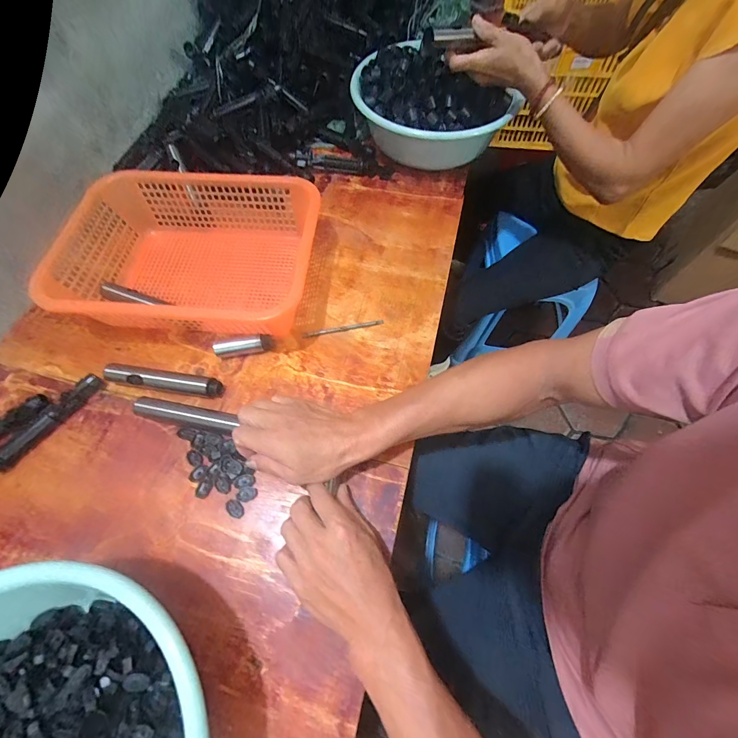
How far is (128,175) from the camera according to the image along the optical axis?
50.0cm

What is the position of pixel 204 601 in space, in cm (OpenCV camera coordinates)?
(-17.1, 24.0, 35.0)

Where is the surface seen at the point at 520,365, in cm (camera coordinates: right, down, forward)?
(16.3, -0.4, 36.4)

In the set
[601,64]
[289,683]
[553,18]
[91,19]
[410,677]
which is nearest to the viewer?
[410,677]

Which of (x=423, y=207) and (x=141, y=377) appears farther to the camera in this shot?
(x=423, y=207)

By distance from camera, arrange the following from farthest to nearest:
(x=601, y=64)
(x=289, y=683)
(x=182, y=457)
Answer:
(x=601, y=64), (x=182, y=457), (x=289, y=683)

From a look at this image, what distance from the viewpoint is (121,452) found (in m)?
0.417

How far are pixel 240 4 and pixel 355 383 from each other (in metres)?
0.755

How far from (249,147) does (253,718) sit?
787 millimetres

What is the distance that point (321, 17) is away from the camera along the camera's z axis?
0.633 meters

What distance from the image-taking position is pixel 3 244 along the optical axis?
1.552 ft

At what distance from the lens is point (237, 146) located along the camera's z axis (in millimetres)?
620

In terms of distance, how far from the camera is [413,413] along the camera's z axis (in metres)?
0.361

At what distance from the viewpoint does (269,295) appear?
1.684ft

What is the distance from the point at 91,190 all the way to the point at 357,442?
20.65 inches

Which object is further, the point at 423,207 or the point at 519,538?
the point at 423,207

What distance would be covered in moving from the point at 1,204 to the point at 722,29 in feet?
3.124

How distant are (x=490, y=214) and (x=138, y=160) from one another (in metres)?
0.879

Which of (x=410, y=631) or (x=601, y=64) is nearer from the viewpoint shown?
(x=410, y=631)

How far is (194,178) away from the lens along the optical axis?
1.640ft

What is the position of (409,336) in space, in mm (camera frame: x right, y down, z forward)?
(59, -46, 485)

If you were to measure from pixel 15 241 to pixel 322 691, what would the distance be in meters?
0.690

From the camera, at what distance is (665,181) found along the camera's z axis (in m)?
0.585
